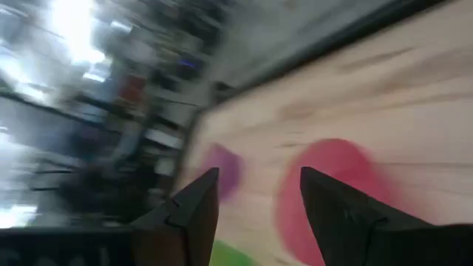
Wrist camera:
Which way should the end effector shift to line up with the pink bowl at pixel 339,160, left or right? right
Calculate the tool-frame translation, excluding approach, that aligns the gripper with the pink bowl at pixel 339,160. 106mm to the right, 68mm down
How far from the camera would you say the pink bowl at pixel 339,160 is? roughly 272mm
